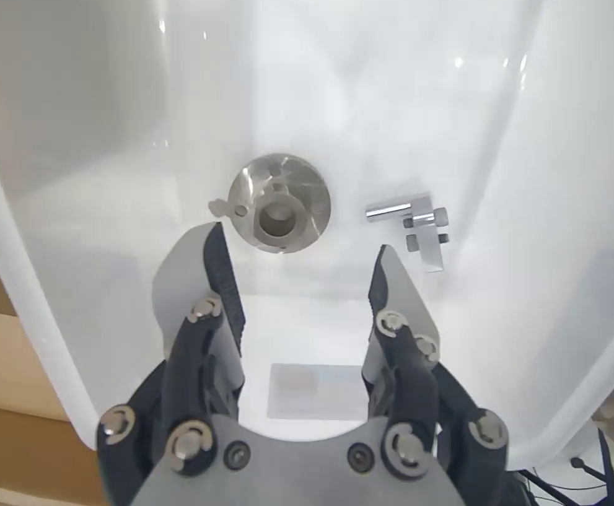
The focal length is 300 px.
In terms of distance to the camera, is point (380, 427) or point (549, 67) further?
point (549, 67)

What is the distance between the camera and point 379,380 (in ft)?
0.28

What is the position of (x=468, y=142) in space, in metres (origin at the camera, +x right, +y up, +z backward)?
(0.085, 0.059, -0.160)

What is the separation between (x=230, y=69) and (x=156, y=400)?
14.0cm

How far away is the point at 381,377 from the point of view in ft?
0.27

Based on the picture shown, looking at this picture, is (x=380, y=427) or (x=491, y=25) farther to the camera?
(x=491, y=25)

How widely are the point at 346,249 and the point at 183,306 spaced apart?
0.376 ft

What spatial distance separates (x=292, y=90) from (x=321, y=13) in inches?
1.32

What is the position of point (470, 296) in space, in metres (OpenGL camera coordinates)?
(0.108, -0.029, -0.202)

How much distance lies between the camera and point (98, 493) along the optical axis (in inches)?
8.41

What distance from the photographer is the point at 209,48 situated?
13.1cm

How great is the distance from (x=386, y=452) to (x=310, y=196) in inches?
4.88

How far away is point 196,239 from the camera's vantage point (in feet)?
0.35

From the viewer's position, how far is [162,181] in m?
0.15

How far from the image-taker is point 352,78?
14.2 cm

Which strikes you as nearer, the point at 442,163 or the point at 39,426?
the point at 442,163

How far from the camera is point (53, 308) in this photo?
83mm

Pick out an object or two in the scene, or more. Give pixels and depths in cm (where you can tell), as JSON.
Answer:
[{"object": "white plastic tray", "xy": [77, 77]}, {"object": "translucent bin", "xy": [513, 64], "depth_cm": 14.2}, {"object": "round grey metal flange", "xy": [280, 211], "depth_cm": 16.2}]
